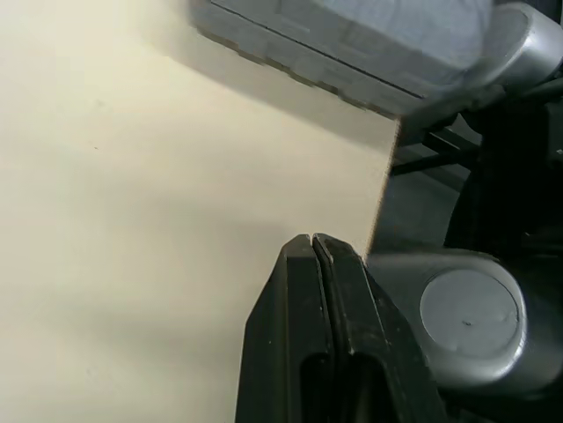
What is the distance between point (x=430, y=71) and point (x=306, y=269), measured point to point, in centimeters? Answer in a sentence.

The real-world distance between point (x=430, y=71) and point (x=306, y=269) is approximately 9.6 centimeters.

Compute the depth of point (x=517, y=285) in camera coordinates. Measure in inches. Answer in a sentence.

Relative to the camera, point (x=517, y=285) sits at a depth of 8.4 inches.

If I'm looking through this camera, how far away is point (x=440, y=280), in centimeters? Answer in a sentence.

From where the picture was taken, point (x=440, y=280) is about 23.7 centimeters away.

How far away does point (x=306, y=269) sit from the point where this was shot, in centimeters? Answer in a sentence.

Point (x=306, y=269) lies at roughly 7.3 centimeters from the camera.

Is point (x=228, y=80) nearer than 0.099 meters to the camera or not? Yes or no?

no

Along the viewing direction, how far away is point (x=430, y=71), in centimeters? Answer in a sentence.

Point (x=430, y=71) appears at a camera distance of 12.5 centimeters.

